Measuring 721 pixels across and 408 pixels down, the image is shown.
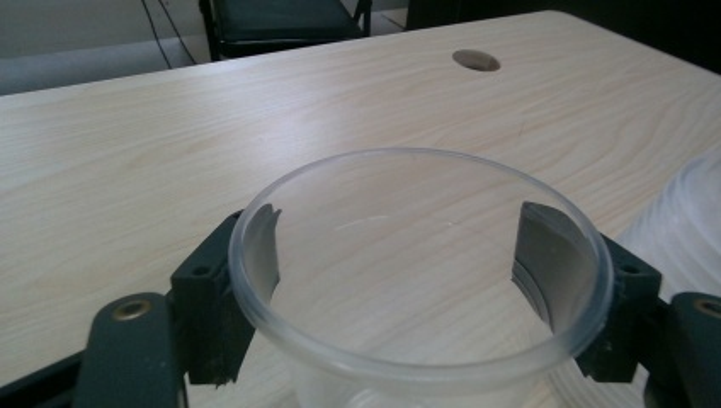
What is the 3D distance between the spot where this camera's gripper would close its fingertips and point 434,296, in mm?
78

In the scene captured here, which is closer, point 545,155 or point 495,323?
point 495,323

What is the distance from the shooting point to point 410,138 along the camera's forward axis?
0.265m

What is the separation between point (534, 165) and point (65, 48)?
130.4cm

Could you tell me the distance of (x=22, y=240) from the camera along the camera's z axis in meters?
0.175

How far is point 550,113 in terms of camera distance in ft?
1.028

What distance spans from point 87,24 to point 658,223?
1.357 m

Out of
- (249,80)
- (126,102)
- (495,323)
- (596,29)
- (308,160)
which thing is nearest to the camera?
(495,323)

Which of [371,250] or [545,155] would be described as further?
[545,155]

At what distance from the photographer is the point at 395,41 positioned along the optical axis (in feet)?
1.266

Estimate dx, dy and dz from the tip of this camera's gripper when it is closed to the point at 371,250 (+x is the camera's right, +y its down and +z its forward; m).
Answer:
(-0.004, 0.017, 0.079)

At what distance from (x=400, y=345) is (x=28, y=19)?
131.6 cm

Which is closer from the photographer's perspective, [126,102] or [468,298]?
[468,298]

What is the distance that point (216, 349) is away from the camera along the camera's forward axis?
7.0cm

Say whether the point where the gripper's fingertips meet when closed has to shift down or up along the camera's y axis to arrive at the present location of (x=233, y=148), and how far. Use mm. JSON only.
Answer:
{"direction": "up", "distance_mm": 43}

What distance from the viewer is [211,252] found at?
75 mm

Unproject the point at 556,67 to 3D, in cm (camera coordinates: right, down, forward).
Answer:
(20.4, -14.3, 38.1)

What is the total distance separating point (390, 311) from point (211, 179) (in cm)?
12.9

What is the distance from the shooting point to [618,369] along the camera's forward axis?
0.071m

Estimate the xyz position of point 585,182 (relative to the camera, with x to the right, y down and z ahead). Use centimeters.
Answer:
(15.3, -1.5, 25.0)

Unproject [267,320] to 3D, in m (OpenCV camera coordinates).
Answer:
(-0.017, 0.021, 0.067)

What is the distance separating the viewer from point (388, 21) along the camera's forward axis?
196.2cm

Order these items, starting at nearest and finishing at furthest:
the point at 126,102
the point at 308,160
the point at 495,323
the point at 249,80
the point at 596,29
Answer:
the point at 495,323 → the point at 308,160 → the point at 126,102 → the point at 249,80 → the point at 596,29

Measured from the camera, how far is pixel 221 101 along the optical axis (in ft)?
0.904

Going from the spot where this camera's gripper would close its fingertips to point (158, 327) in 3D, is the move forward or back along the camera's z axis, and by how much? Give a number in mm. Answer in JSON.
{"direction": "back", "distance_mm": 55}

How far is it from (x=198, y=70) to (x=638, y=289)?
0.326 metres
